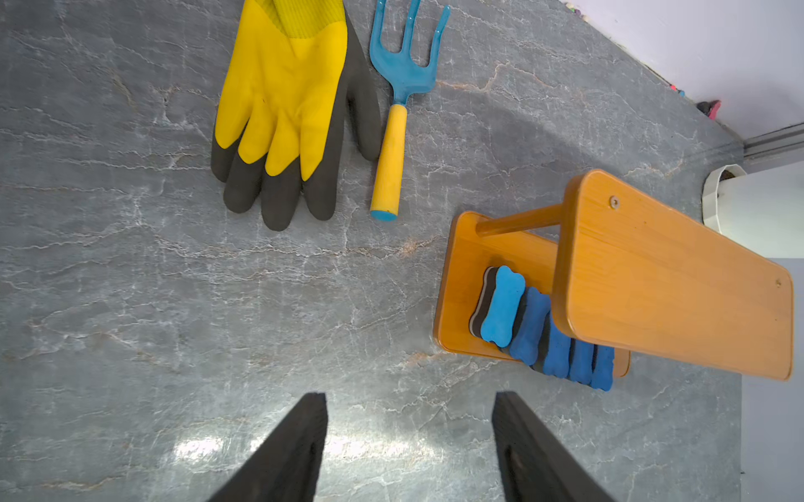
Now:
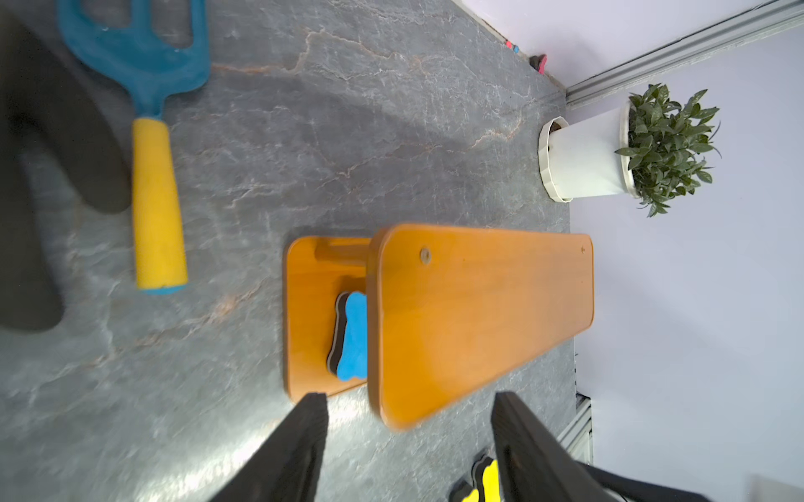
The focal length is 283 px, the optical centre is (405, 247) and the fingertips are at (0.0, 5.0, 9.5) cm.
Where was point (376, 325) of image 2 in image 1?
[571, 238]
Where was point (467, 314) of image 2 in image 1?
[642, 273]
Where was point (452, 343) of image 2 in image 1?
[627, 291]
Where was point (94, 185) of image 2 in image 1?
[367, 137]
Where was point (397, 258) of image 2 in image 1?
[593, 194]
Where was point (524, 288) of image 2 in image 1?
[701, 285]
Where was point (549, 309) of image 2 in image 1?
[729, 323]
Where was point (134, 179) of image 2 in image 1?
[385, 141]
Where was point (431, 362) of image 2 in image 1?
[607, 296]
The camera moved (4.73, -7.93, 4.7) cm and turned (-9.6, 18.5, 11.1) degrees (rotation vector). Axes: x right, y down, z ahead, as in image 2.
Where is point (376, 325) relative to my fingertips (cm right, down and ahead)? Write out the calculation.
In image 1: (571, 238)
Lens distortion: small
Without the rotation = (571, 238) rotated by (9.6, -18.5, -11.1) degrees = (459, 173)
Shift in y = 173 - 325 = -152 px
Pixels from centre = 173 - 247 = -74 px
Depth = (focal length * move down - pixels from centre * move ahead) / shift = (283 * (-7.93) - (-74) * 4.7) / (-152) = (-2244.19 - (-347.8)) / (-152) = -1896.39 / (-152) = 12.5 cm
Right of the camera: about -1.3 cm
Down from the camera: about 3.2 cm
Offset = (right, down, depth) - fingertips = (-1.3, 3.2, 12.5) - (0.0, 5.0, 9.5) = (-1.3, -1.8, 3.0) cm
Between the fingers? no
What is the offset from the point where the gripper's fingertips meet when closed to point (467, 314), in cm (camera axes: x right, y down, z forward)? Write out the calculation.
In image 1: (642, 273)
Lens distortion: small
Without the rotation = (642, 273) rotated by (9.6, -18.5, -11.1) degrees = (514, 194)
Shift in y = 194 - 314 = -120 px
Pixels from centre = 194 - 247 = -53 px
Depth = (focal length * move down - pixels from centre * move ahead) / shift = (283 * (-7.93) - (-53) * 4.7) / (-120) = (-2244.19 - (-249.1)) / (-120) = -1995.09 / (-120) = 16.6 cm
Right of the camera: about 3.6 cm
Down from the camera: about 3.7 cm
Offset = (right, down, depth) - fingertips = (3.6, 3.7, 16.6) - (0.0, 5.0, 9.5) = (3.6, -1.3, 7.1) cm
Between the fingers? no
